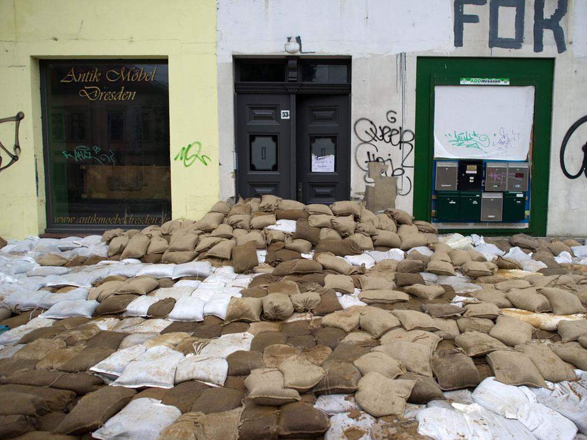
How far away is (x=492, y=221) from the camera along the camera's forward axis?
23.5 feet

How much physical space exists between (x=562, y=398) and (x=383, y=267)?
2418 mm

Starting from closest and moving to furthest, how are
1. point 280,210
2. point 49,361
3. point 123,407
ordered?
point 123,407
point 49,361
point 280,210

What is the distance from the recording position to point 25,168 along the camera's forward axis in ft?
24.4

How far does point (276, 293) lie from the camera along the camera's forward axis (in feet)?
13.4

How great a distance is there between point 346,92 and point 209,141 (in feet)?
7.44

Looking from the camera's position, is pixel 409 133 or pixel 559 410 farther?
pixel 409 133

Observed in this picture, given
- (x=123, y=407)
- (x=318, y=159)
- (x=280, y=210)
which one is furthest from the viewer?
(x=318, y=159)

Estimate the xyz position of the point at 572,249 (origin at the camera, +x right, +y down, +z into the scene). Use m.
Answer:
(3.81, 0.40, 6.22)

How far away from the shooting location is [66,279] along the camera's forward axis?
4719mm

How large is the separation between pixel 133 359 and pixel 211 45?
5341mm

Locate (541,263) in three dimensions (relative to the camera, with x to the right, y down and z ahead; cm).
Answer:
(299, 53, 551)

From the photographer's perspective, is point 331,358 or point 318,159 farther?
point 318,159

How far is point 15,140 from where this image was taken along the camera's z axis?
741 cm

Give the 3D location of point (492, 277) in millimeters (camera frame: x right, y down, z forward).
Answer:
(2146, 626, 4952)

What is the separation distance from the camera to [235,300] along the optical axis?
13.1ft

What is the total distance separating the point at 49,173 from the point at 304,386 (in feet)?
21.5

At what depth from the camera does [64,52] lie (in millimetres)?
7299

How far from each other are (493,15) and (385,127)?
7.61 ft

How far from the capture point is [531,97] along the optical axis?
705cm

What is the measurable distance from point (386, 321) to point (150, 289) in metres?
2.29

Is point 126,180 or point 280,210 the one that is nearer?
point 280,210

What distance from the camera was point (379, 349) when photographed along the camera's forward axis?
3221 mm
